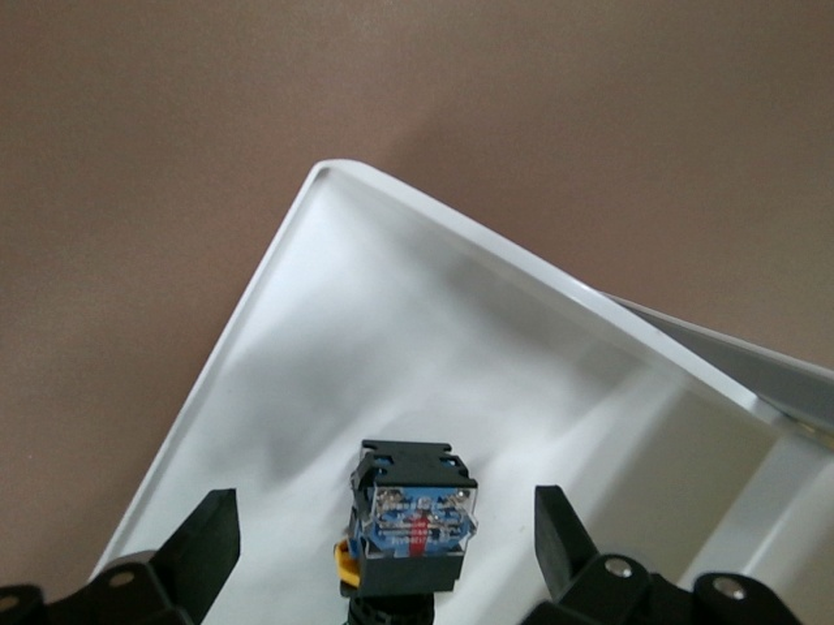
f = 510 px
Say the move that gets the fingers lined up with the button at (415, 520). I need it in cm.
right 0.9 centimetres and down 0.2 centimetres
